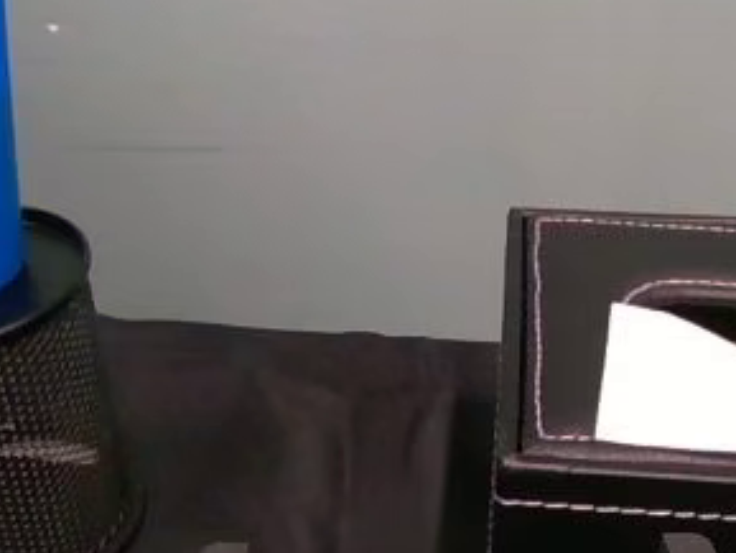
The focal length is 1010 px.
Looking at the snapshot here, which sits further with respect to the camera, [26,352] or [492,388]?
[492,388]

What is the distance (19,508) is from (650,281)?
193mm

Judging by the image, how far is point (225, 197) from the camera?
0.750 metres

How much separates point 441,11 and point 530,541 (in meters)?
0.485

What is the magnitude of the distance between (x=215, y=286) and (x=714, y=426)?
1.939 feet

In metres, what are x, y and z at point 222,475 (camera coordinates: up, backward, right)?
(-0.069, -0.353, -0.051)

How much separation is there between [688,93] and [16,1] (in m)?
0.464

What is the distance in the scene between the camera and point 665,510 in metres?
0.227

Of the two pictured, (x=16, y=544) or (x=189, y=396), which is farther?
(x=189, y=396)

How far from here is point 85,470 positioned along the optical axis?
0.300 metres

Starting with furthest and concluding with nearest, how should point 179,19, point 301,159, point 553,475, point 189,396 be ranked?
point 301,159, point 179,19, point 189,396, point 553,475

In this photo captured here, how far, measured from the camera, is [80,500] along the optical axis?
0.303 metres

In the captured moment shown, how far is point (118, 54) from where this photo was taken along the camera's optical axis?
700 millimetres

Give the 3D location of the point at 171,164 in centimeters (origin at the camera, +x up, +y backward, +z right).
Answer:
(8.3, -74.1, -14.5)

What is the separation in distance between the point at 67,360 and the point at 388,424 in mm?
138

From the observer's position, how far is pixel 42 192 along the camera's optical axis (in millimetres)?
766

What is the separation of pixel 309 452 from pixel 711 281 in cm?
15.3

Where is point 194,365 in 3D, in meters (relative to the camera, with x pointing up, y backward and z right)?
(-0.036, -0.407, -0.070)

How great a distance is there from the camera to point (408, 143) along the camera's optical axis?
2.330 feet

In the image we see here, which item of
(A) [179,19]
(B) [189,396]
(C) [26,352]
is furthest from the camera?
(A) [179,19]

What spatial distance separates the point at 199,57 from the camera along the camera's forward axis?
694 millimetres

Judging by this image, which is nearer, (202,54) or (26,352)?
(26,352)

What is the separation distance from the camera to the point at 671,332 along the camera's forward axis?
27.3 cm
